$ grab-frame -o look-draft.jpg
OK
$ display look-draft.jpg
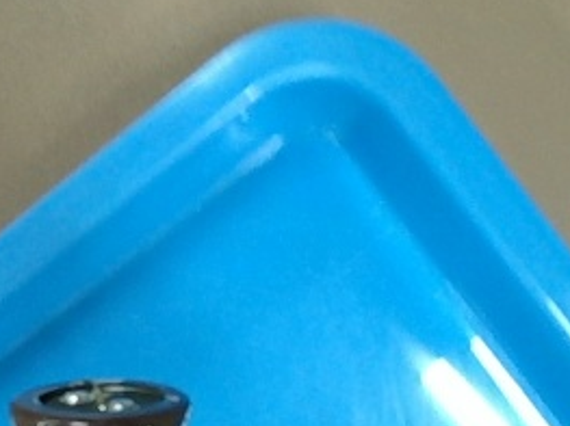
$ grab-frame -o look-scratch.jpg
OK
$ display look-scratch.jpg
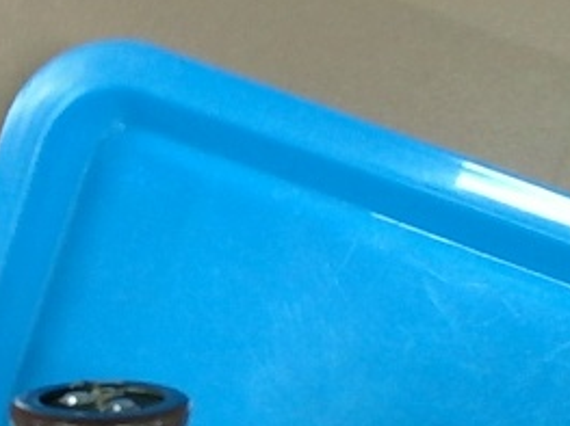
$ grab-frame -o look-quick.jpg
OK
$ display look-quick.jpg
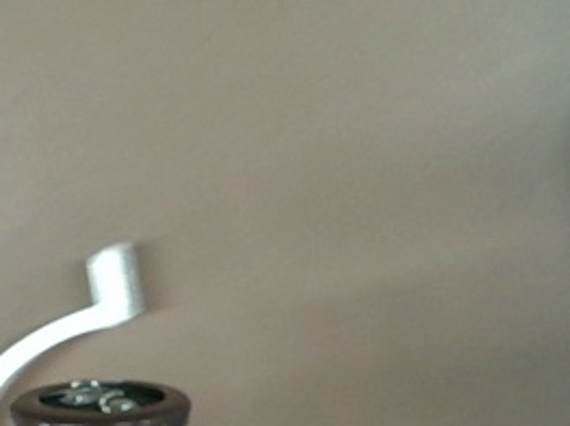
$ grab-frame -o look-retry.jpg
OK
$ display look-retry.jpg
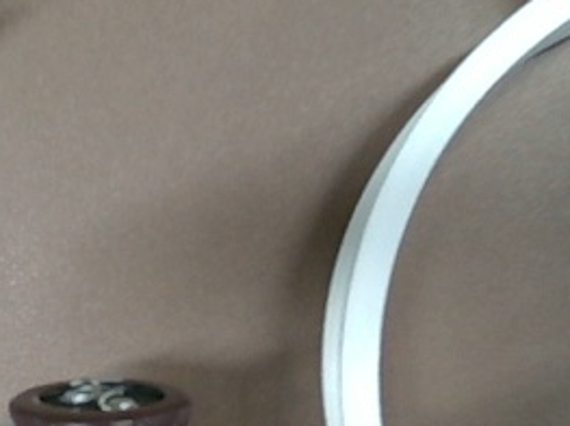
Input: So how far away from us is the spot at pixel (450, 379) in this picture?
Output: 181 millimeters.
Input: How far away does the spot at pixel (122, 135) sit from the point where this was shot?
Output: 179 millimeters.
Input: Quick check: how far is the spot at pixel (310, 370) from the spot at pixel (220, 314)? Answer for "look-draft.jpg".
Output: 30 millimeters.
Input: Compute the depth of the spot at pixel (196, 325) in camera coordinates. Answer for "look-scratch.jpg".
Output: 285 millimeters.
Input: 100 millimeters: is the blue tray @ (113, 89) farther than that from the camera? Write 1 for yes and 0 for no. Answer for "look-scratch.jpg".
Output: 1
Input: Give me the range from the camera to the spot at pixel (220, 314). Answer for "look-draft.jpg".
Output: 237 millimeters.
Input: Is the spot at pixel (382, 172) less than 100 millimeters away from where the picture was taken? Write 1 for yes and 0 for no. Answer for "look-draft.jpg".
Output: 0
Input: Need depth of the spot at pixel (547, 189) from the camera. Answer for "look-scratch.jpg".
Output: 261 millimeters.
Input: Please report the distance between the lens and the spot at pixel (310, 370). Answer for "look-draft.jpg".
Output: 237 millimeters.
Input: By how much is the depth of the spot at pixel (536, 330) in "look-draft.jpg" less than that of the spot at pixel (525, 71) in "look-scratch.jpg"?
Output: 73 millimeters.
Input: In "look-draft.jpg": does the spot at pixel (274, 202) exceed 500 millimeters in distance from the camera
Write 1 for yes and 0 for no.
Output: 0
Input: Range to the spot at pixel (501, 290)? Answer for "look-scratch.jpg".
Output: 291 millimeters.
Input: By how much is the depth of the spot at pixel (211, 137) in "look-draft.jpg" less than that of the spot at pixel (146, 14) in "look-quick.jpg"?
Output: 85 millimeters.
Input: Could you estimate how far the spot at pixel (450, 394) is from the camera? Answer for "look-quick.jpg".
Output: 304 millimeters.
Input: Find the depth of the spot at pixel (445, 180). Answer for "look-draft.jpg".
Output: 211 millimeters.
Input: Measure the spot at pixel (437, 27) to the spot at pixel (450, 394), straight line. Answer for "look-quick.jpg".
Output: 127 millimeters.
